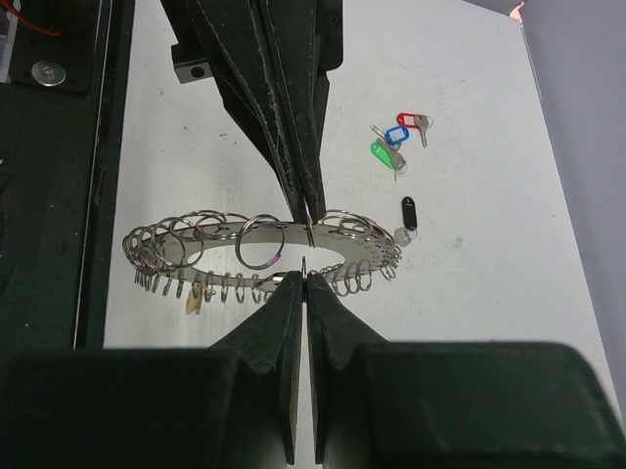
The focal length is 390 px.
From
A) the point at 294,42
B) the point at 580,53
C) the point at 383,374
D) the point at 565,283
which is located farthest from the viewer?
the point at 580,53

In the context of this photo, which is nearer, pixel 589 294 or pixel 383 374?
pixel 383 374

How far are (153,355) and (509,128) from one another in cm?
75.0

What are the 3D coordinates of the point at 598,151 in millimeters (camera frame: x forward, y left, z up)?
(638, -481, 136)

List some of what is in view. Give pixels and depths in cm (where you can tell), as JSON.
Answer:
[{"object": "black key", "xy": [407, 209], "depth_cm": 52.2}, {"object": "pale yellowish tag", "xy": [195, 303], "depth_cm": 38.9}, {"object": "keyring", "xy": [219, 234]}, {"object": "keys", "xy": [393, 137], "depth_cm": 55.0}]

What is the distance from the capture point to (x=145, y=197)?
40.1cm

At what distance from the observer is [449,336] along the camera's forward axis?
494mm

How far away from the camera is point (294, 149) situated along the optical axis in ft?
0.45

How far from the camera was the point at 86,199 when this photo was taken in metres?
0.38

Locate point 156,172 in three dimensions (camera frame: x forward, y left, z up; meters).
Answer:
(0.413, 0.167, 0.065)

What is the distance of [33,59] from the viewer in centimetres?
39.1

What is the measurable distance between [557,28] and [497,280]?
0.52 metres

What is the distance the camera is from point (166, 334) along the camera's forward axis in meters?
0.37

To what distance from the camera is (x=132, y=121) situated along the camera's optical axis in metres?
0.42

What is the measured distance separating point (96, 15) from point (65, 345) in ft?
1.16

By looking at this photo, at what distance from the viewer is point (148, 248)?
0.17m

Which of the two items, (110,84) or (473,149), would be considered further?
(473,149)

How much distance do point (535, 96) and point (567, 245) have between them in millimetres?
294
